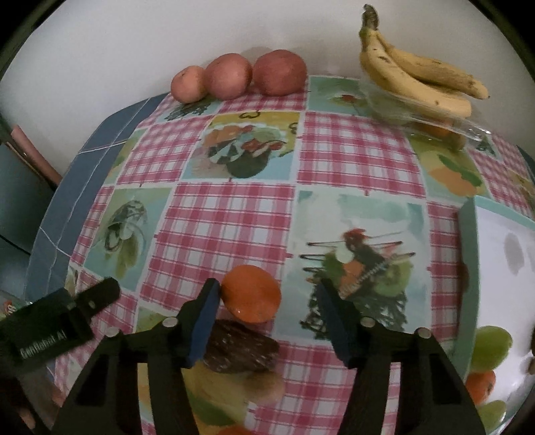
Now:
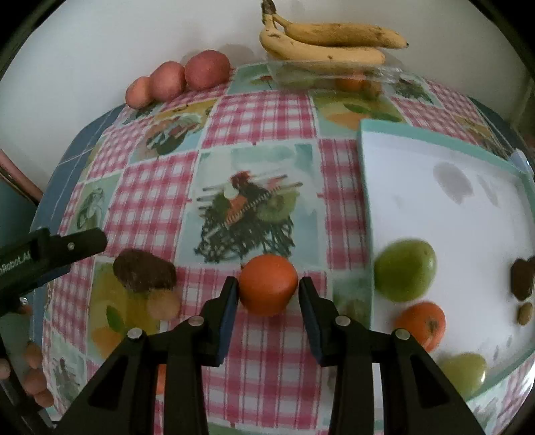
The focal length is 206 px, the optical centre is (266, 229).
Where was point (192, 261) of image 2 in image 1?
[297, 335]
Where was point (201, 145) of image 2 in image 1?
[297, 178]
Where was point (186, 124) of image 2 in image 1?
[266, 140]
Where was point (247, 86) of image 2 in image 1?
[329, 103]
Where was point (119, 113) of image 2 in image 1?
[158, 104]
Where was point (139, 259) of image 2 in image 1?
[238, 342]
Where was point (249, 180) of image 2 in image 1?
[365, 241]
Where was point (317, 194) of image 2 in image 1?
[426, 267]
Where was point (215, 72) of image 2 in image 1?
[293, 78]
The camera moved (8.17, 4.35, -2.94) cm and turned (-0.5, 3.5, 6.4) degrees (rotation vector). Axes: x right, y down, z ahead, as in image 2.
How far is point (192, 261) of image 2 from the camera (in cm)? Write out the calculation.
Match in image 1: (297, 335)
Lens distortion: too large to triangulate
Estimated depth ≈ 15.7 cm
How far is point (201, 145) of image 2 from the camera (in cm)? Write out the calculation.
Match in image 1: (297, 178)
Lens distortion: too large to triangulate
Estimated depth ≈ 20.6 cm
